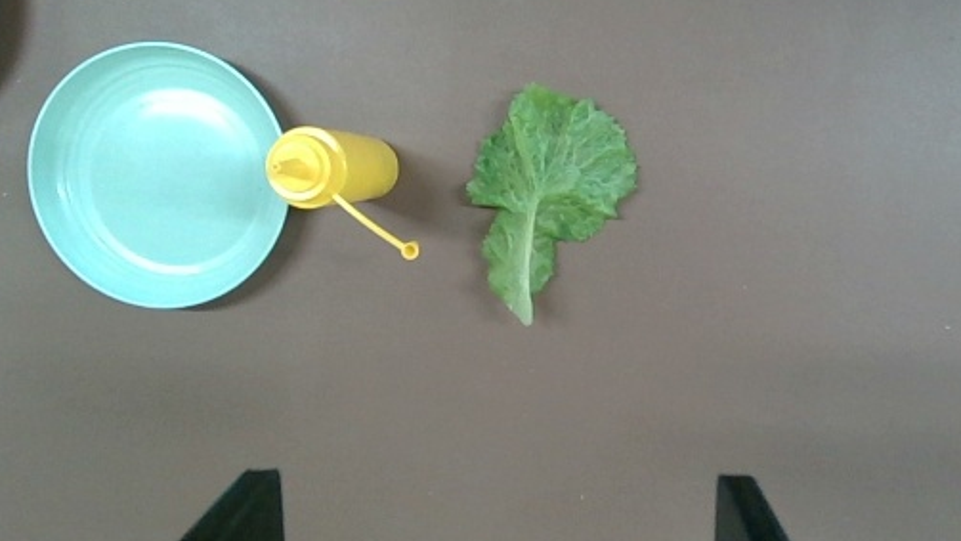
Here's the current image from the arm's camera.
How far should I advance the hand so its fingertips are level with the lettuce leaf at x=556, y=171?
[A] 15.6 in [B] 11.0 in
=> A
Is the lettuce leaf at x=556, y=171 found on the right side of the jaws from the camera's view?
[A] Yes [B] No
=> A
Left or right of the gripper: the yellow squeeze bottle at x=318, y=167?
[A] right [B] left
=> B
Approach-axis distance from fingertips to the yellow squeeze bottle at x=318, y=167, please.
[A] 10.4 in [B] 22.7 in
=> A
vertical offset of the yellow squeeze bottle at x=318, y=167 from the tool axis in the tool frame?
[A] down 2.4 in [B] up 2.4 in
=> B
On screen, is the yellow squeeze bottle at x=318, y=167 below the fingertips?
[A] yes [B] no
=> B
